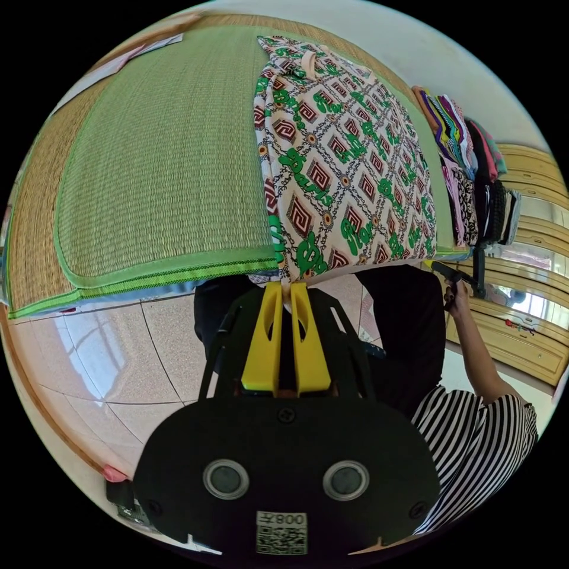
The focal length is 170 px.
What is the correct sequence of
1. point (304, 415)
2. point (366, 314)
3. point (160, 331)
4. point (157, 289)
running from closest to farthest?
1. point (304, 415)
2. point (157, 289)
3. point (160, 331)
4. point (366, 314)

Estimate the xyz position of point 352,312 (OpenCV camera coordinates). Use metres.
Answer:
(0.542, 0.190, 1.340)

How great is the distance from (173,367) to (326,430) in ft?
3.90

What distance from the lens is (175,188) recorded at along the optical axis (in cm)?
17.9

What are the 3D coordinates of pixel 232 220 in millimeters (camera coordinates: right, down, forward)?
(-81, -99, 218)

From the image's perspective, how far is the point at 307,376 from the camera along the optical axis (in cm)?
6.5

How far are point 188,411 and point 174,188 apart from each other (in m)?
0.26

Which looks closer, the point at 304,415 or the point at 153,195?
the point at 304,415

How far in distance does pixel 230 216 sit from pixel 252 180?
0.07 m

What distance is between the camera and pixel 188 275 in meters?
0.22

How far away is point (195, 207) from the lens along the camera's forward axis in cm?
19.6

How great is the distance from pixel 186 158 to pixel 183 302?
83.5 cm

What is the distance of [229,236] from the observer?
220 mm

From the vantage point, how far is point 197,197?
0.19 meters

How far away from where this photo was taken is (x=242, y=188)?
21.6 cm

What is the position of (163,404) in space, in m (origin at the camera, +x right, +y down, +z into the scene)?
(-0.915, 0.844, 0.832)

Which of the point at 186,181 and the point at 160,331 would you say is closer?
the point at 186,181

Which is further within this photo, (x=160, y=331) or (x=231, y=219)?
(x=160, y=331)

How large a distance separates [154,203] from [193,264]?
11.1 centimetres

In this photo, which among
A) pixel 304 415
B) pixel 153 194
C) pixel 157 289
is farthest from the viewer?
pixel 157 289

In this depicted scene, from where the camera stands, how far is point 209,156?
187 mm

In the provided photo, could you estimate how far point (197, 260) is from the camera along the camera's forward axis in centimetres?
21.3

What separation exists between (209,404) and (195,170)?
27.7 centimetres
